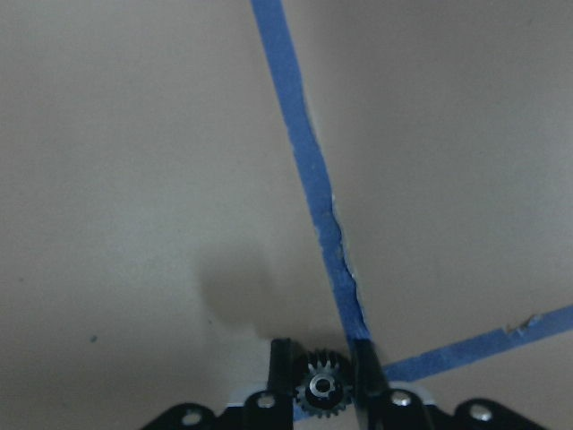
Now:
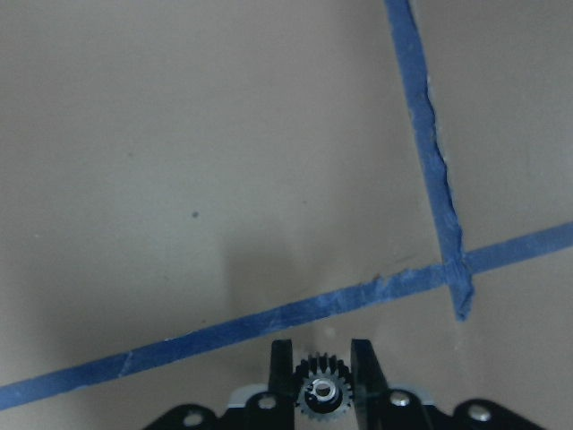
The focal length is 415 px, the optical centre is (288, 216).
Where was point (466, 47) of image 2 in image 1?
[369, 167]
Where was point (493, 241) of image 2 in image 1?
[407, 355]
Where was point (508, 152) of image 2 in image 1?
[416, 267]
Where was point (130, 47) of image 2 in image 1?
[23, 170]
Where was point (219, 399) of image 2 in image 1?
out of view
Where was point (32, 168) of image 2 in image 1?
out of view
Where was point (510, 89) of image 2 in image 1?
[416, 205]
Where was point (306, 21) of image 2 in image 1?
[206, 143]
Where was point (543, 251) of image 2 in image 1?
[458, 363]
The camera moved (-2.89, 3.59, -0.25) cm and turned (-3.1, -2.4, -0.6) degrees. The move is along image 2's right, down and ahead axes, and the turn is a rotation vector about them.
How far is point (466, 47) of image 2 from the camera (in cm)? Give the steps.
Match in image 1: (369, 167)
Lens distortion: small
With the camera's turn undone = (369, 167) rotated by (3.1, 2.4, 0.6) degrees = (389, 144)
Shift in y = 144 - 47 = 97 px
Pixels from centre = 144 - 216 = -72 px
Depth = (focal length * move down - pixels from centre * move ahead) / shift = (415 * 3.59 - (-72) * (-0.25)) / 97 = (1489.85 - 18) / 97 = 1471.85 / 97 = 15.2 cm
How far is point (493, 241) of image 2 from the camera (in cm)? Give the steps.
Match in image 1: (407, 355)
Lens distortion: small
With the camera's turn undone = (407, 355) rotated by (3.1, 2.4, 0.6) degrees = (423, 333)
Shift in y = 333 - 241 = 92 px
Pixels from centre = 333 - 216 = 117 px
Depth = (focal length * move down - pixels from centre * move ahead) / shift = (415 * 3.59 - 117 * (-0.25)) / 92 = (1489.85 - (-29.25)) / 92 = 1519.1 / 92 = 16.5 cm
